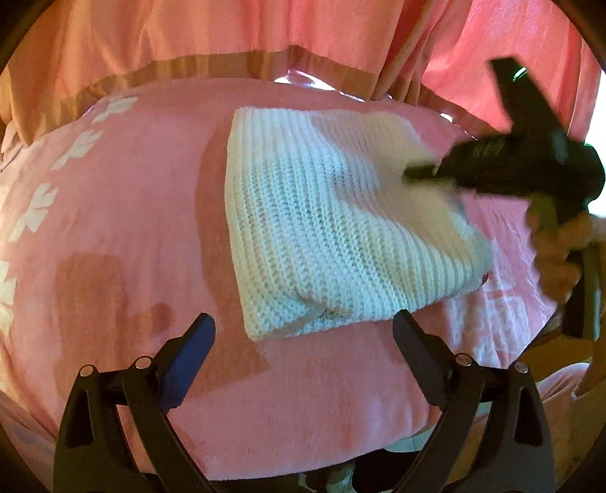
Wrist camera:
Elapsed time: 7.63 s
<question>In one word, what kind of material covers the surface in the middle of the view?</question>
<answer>fabric</answer>
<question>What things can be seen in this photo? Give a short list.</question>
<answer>folded knitwear, pink cloth, curtains, black gripper, a hand holding a black device</answer>
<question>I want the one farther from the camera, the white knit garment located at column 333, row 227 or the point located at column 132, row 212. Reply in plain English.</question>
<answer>I'd go with the point located at column 132, row 212.</answer>
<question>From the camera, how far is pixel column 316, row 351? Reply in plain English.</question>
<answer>Roughly 16.1 cm.</answer>
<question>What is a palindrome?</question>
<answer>A palindrome is a word or phrase that reads the same forwards and backwards.</answer>
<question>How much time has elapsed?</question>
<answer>7.63 s</answer>
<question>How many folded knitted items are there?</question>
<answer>just one</answer>
